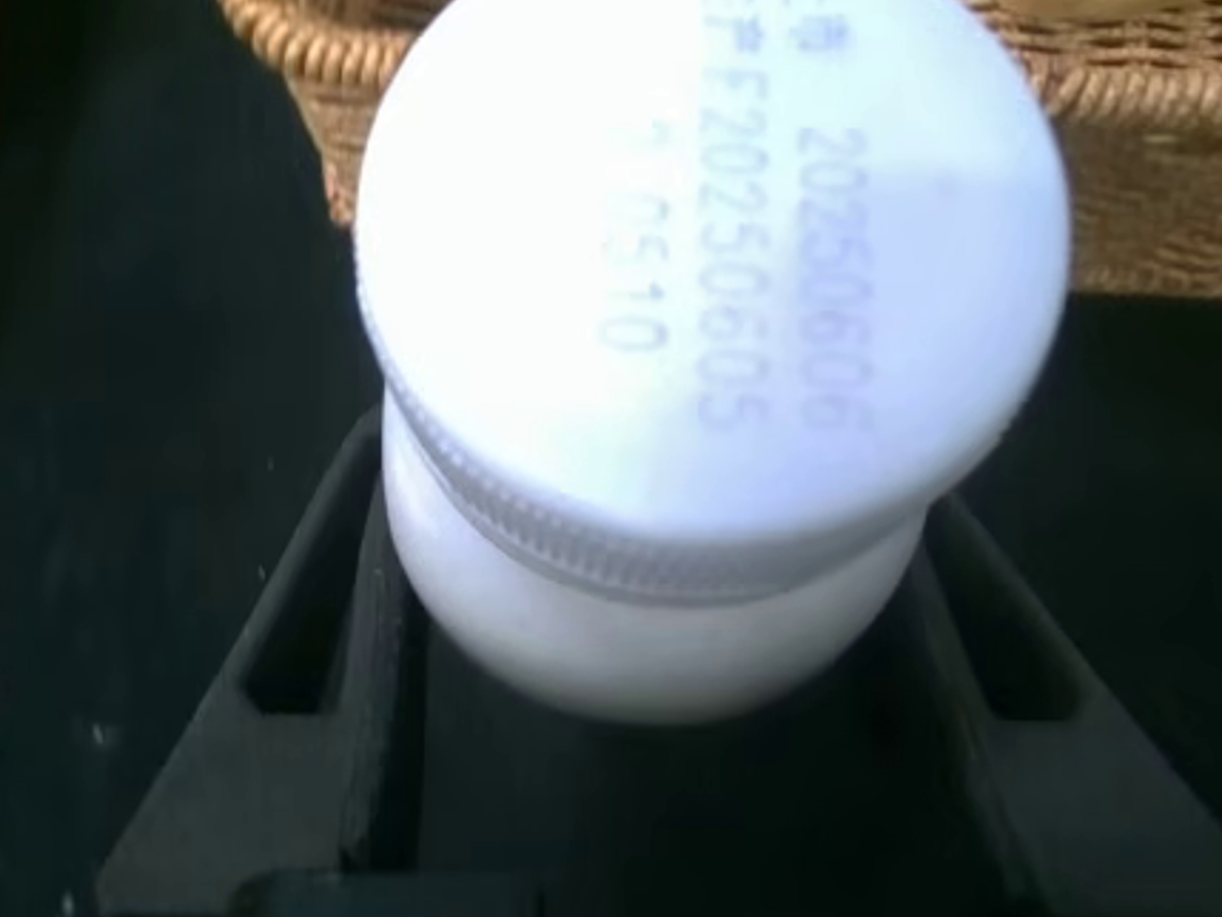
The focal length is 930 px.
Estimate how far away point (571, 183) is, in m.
0.065
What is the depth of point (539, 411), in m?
0.061
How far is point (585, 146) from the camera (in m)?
0.066
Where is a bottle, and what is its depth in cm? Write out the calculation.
Position in the image: (710, 240)
Edges: (368, 334), (1052, 334)
Size in the image = 1052 - 368 = 684 px
Physical size ≈ 4.8 cm
Depth = focal length × physical size / size in the image = 930 × 4.8 / 684 = 6.5 cm
